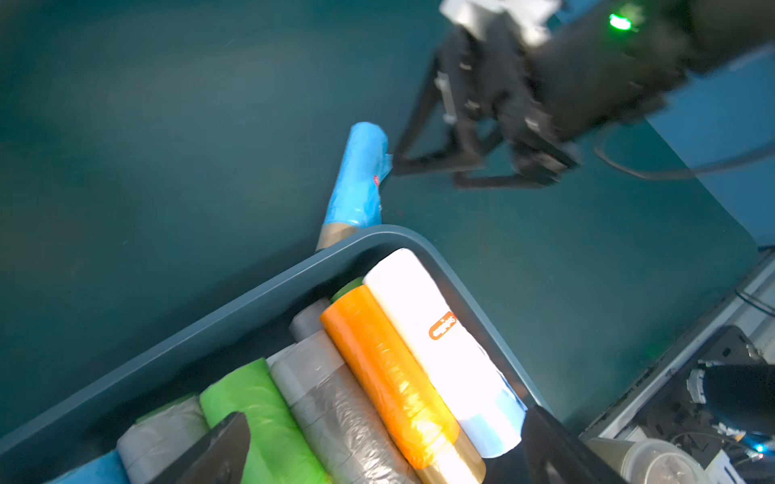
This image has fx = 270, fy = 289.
Hauling the orange roll at x=432, y=441 over to the green roll at x=283, y=461, which side of the orange roll at x=432, y=441 is the trailing side, left or right?
right
Moving rightward in the image from the orange roll at x=432, y=441, is the gripper heading toward or away from the green roll at x=283, y=461?
away from
